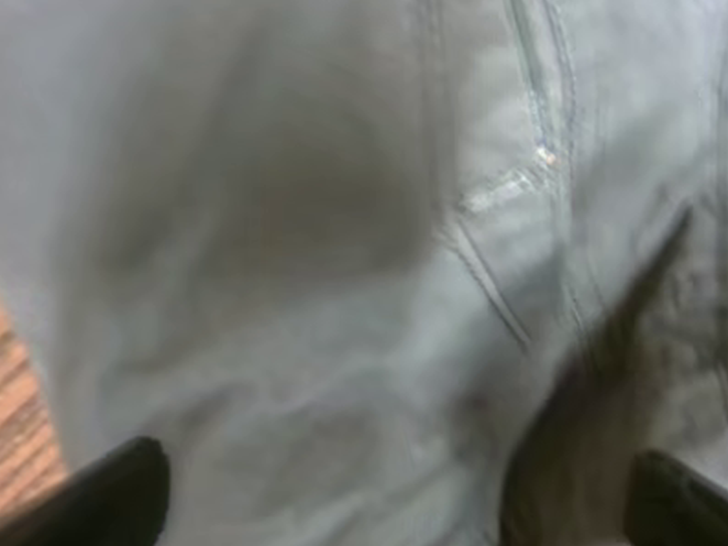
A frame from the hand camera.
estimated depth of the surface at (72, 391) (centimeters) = 21.0
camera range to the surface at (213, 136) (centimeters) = 19.6
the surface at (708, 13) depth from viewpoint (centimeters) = 19.6
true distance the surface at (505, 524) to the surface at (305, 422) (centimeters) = 8.4
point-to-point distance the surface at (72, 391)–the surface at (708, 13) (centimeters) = 25.5
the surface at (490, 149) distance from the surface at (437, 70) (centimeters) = 3.1
